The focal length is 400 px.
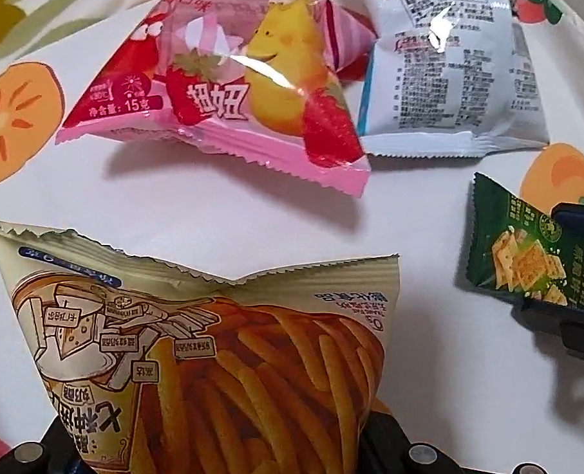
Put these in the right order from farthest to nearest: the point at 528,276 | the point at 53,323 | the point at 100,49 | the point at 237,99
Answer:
the point at 100,49 → the point at 528,276 → the point at 237,99 → the point at 53,323

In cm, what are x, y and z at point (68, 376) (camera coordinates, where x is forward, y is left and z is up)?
(6.5, 4.3, -2.7)

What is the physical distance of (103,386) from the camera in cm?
6.6

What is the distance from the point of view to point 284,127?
0.363 feet

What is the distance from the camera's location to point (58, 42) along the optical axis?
0.592ft

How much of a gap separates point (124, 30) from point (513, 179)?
0.208 meters

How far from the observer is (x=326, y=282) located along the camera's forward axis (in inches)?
3.94

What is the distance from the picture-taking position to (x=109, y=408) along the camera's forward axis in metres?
0.065

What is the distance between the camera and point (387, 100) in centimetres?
15.4

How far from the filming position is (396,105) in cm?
15.4

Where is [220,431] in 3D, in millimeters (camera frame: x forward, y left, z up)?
(70, 13, -38)

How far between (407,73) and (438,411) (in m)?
0.132

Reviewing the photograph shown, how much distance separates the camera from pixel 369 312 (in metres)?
0.097

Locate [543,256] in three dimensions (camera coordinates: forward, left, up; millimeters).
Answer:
(146, -109, -5)

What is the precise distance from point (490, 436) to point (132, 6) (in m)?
0.540

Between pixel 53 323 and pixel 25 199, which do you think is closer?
pixel 53 323

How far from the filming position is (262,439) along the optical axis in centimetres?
7.1

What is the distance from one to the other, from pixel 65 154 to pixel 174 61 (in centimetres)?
7.7

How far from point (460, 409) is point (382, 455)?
0.066 meters

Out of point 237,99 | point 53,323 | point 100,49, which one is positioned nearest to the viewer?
point 53,323

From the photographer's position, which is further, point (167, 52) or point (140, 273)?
point (167, 52)

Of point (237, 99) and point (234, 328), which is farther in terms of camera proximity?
point (237, 99)

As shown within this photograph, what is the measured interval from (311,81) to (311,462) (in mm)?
99
